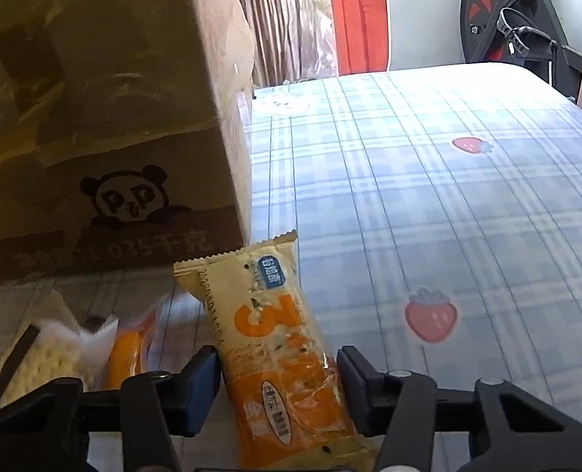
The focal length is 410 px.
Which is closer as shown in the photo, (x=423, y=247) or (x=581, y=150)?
(x=423, y=247)

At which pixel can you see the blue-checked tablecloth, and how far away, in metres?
(533, 194), 0.240 metres

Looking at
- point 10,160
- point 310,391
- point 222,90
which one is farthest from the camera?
point 222,90

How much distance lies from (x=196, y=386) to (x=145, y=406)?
0.021 metres

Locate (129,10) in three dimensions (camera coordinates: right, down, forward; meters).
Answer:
(-0.062, -0.089, 0.139)

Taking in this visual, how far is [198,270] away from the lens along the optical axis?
0.513 ft

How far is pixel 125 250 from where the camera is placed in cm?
22.5

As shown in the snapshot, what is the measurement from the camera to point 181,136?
181 mm

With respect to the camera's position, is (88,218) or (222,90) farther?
(88,218)

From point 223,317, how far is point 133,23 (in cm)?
11.9

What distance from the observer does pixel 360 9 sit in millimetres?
597

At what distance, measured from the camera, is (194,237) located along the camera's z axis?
8.71 inches

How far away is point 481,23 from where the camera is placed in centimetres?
119.3

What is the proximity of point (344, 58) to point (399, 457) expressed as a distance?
0.662 m

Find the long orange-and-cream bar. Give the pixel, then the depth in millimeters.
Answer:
[280,357], 131 millimeters

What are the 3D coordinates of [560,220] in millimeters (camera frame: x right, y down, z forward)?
(165, -11, 220)

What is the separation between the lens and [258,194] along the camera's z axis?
27.5 cm

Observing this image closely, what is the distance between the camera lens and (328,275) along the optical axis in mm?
215

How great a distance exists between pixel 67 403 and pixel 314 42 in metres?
0.622
